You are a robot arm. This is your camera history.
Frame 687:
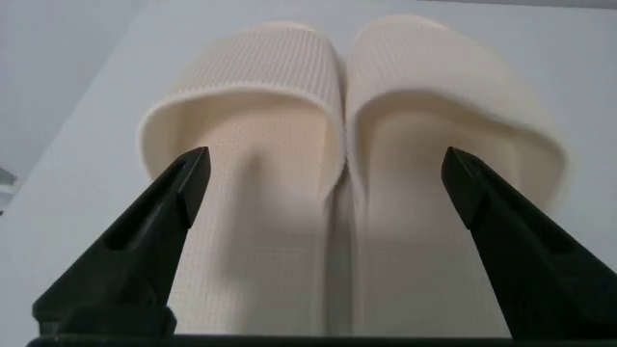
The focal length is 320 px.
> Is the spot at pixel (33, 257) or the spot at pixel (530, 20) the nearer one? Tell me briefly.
The spot at pixel (33, 257) is the nearer one.
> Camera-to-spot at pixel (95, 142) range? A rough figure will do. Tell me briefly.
21 centimeters or so.
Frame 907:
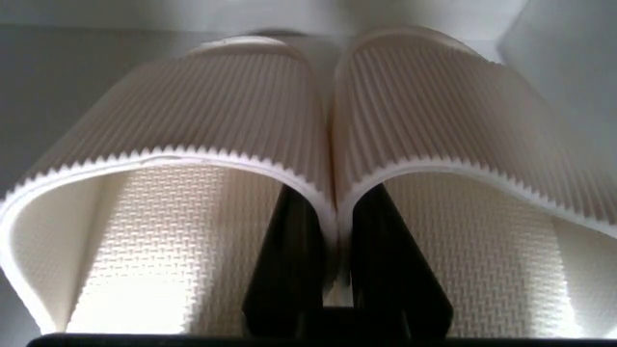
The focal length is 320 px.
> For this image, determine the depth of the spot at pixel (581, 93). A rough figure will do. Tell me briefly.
The spot at pixel (581, 93) sits about 16 centimeters away.
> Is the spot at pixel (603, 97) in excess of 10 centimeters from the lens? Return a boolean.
true
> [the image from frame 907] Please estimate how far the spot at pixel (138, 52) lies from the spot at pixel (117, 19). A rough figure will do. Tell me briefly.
approx 3 centimeters
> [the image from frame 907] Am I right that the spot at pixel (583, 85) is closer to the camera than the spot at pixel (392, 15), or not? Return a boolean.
true
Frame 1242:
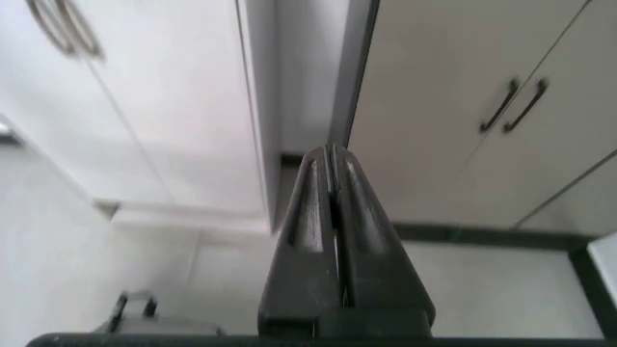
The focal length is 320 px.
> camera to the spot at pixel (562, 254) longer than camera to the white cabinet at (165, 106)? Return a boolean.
true
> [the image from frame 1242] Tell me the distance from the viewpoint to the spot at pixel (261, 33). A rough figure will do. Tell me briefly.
I'd estimate 62 centimeters.
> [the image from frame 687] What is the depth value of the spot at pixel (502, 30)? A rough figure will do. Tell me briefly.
Close to 25 centimeters.
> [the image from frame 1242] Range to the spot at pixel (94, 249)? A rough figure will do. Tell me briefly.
Somewhere near 102 centimeters.
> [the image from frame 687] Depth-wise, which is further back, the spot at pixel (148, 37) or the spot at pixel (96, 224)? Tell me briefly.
It would be the spot at pixel (148, 37).
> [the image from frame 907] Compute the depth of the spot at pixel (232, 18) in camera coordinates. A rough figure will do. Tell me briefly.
Its depth is about 23 centimeters.
